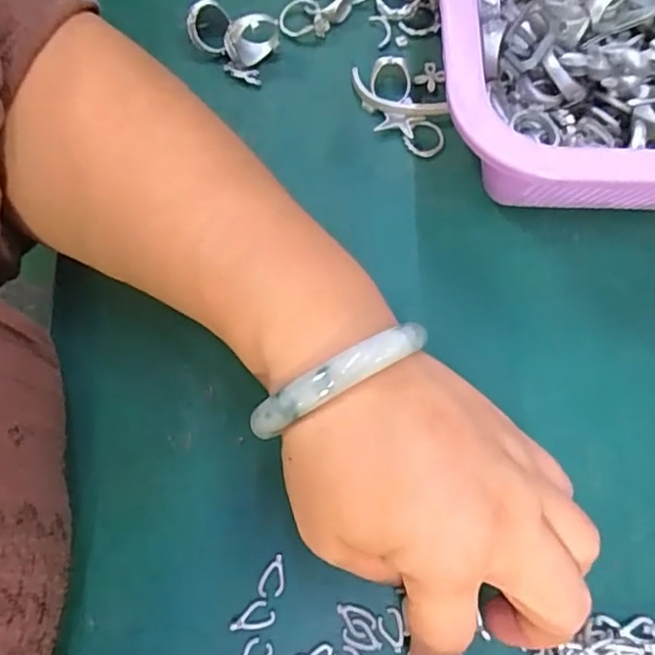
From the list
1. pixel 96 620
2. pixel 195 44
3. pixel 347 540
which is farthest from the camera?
pixel 195 44

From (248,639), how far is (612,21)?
12.68 inches

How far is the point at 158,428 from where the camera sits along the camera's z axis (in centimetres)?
25.2

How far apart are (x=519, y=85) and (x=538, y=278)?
0.290 ft

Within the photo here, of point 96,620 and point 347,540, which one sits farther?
point 96,620

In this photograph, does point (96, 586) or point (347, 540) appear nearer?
point (347, 540)

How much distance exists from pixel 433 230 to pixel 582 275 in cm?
7.2

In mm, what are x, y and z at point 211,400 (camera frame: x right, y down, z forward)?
(-51, 32, 255)

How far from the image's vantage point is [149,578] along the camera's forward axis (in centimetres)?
23.4

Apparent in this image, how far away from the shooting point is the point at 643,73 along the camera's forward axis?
0.25 m

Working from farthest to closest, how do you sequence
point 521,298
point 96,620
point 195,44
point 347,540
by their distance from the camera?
point 195,44
point 521,298
point 96,620
point 347,540

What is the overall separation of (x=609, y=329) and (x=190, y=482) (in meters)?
0.20

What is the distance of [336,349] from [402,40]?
0.20 metres

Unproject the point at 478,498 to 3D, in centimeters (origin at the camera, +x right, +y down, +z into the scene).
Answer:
(4.5, 5.0, 17.2)

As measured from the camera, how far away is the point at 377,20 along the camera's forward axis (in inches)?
12.16

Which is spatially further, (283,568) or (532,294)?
(532,294)

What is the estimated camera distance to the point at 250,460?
0.805 feet

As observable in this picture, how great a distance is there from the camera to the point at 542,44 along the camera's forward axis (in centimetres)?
26.0

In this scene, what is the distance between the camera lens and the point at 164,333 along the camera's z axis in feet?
0.87

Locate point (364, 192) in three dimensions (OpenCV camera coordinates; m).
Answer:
(0.018, -0.066, 0.283)

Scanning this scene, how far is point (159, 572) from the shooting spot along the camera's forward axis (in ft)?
0.77

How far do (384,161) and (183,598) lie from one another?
21.5cm

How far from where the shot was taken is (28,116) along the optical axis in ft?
0.67
